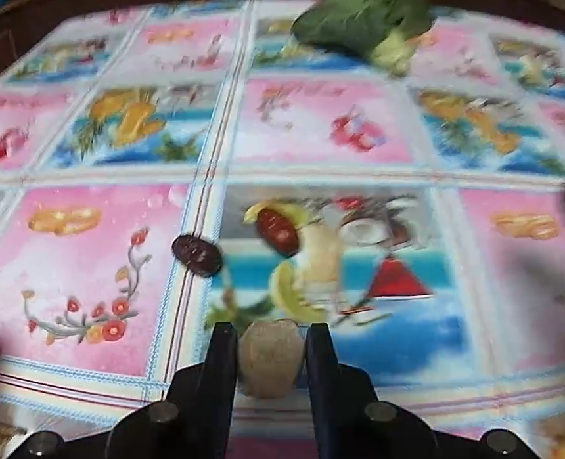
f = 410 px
Find the distance between pixel (207, 134) and the camera. Measure in centimetres. Digits only. 28.5
Tell me how far into the scene pixel (257, 149) sits, measured from the camera. Measure in centimetres. Digits only. 27.2
So how far away from us is pixel (39, 271) in this picture (centimetres)? Digits only. 19.7
Pixel (63, 420) closer than pixel (84, 316)? Yes or no? yes
Please report the distance between the lens and pixel (462, 8). Measure in centimetres. Digits only. 104.7
So how far away from us is pixel (38, 244) in this picture (centimetres)? Digits only. 21.1
Report the point-to-point distance between pixel (84, 316) and pixel (39, 271). Measure in centimetres. Digits only. 4.7
